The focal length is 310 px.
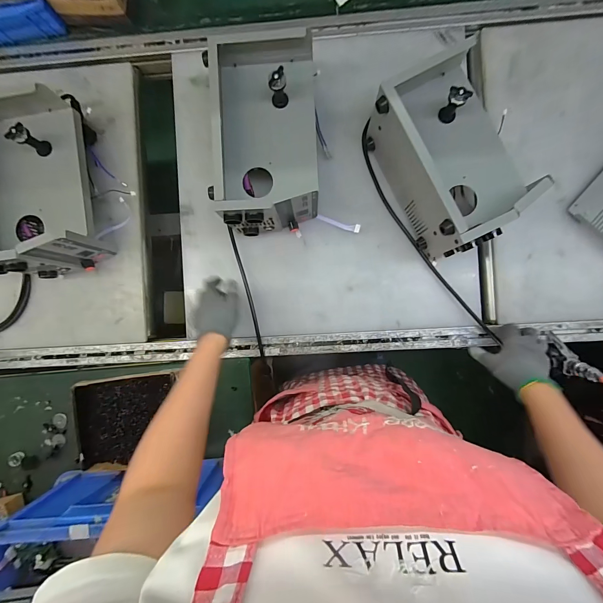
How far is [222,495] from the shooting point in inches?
8.63

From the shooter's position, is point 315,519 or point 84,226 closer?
point 315,519

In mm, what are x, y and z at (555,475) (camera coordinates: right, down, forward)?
(337, 231, 418)

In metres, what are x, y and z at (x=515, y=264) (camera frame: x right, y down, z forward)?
(0.430, -0.074, 0.632)

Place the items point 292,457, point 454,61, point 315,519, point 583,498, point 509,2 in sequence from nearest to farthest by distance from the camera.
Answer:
point 315,519
point 292,457
point 583,498
point 454,61
point 509,2

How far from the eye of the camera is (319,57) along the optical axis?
625 mm

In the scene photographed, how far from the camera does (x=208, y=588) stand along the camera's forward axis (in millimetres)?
172

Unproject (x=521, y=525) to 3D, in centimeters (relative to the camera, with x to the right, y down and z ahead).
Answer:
(13.4, 13.6, 19.1)

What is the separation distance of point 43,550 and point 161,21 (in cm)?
99.4

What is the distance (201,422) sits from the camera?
41.1 cm

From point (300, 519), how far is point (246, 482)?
0.161 ft

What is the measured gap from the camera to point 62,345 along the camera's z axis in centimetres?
66.0

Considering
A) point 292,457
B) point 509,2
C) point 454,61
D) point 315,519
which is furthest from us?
point 509,2

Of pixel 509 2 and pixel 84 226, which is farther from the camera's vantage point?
pixel 509 2

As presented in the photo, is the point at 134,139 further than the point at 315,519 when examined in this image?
Yes

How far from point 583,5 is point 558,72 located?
142mm

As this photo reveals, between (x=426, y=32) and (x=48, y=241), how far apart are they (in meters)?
0.800

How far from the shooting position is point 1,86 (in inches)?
27.10

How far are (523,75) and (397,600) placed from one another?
0.847m

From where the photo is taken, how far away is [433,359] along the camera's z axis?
4.411 feet

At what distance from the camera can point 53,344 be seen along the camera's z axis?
0.665 m

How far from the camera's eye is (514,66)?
620mm

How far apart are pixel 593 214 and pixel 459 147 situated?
0.308 metres
